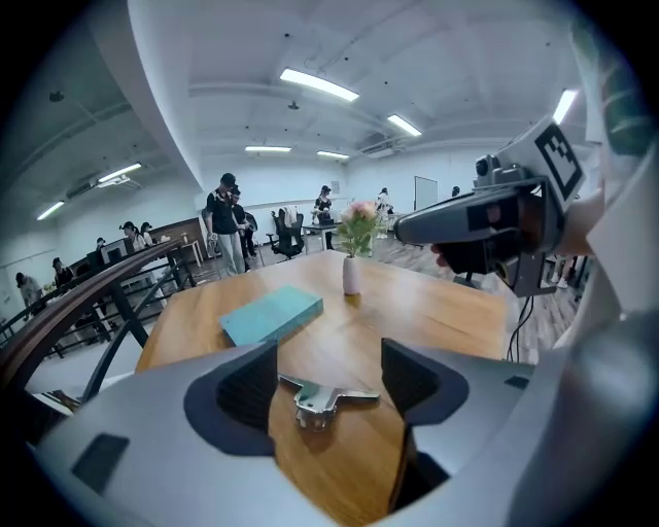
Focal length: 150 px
Estimate the distance from the camera to the spot at (x=351, y=310).

About 422 millimetres

Estimate the distance from the camera to the spot at (x=292, y=192).

About 4655 millimetres

Estimate the distance from the camera to the spot at (x=258, y=198).

About 4191 millimetres

Estimate the distance from the camera to the spot at (x=447, y=284).

About 482 millimetres

Estimate the distance from the camera to the spot at (x=358, y=380).

About 229 millimetres

Estimate the distance from the camera to the spot at (x=274, y=297).

About 451 millimetres

distance the spot at (x=292, y=192) and the spot at (x=258, y=198)

About 1086 millimetres

